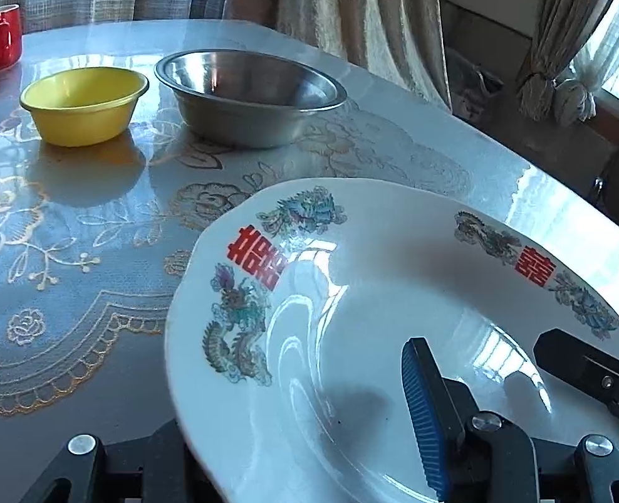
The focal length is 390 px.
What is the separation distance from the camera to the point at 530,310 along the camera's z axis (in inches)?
6.64

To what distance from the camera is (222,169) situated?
0.285 m

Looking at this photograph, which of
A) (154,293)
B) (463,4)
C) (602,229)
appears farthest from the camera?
(463,4)

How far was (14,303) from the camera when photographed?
0.152 metres

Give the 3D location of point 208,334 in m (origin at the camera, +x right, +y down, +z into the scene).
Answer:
(-0.026, 0.021, 0.096)

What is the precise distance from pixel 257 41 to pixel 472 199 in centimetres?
54.7

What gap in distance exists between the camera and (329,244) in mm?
161

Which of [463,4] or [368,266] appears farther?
[463,4]

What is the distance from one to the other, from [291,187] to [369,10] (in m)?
1.099

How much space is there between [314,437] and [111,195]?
20.3cm

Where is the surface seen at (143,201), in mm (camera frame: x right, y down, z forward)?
(-109, -32, 235)

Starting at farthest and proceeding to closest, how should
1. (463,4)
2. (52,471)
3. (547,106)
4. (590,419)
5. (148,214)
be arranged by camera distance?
(463,4), (547,106), (148,214), (590,419), (52,471)

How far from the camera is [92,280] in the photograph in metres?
0.178

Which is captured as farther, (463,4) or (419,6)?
(463,4)

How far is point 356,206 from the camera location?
17.2 cm

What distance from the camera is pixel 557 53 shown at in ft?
4.939

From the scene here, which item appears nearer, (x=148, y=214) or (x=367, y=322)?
(x=367, y=322)

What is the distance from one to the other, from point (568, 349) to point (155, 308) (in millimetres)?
188

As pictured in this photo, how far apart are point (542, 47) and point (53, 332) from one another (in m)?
2.226

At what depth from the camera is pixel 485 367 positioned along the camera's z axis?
15.7cm

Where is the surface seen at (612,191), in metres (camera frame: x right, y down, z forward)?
(1.586, -0.311, 1.546)

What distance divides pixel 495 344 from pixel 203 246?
0.457 ft

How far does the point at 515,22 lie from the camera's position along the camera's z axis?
5.545 feet
